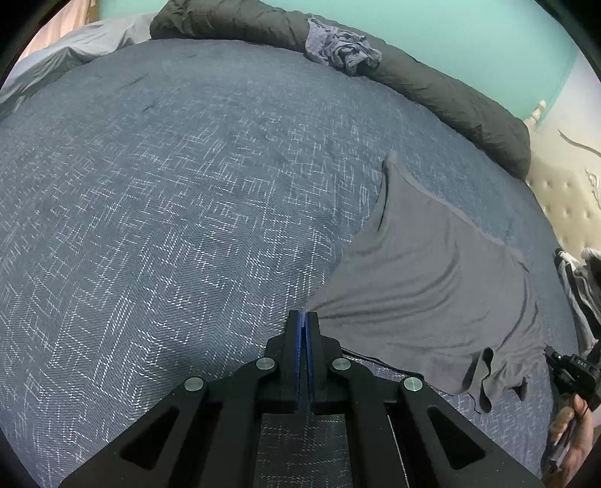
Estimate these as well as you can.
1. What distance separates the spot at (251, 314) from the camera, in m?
0.117 m or so.
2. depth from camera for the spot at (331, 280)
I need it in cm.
14.4 cm from the camera.
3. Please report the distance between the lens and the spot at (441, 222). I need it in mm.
The spot at (441, 222) sits about 227 mm away.
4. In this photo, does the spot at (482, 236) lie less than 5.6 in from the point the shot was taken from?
no
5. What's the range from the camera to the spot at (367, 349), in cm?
Its depth is about 12.5 cm.
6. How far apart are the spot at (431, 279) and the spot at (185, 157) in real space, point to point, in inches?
Close to 8.7 in.
